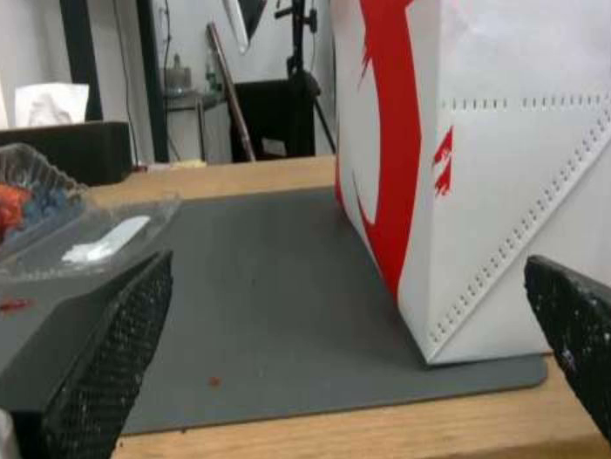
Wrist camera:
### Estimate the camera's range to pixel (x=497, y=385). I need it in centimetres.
20.6 centimetres

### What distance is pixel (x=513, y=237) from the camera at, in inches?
8.1 inches

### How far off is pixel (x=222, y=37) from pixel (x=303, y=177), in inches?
90.4 inches

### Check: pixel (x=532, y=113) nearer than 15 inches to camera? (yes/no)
yes

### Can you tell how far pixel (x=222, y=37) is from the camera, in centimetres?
273.5 centimetres

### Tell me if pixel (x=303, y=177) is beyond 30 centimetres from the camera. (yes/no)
yes

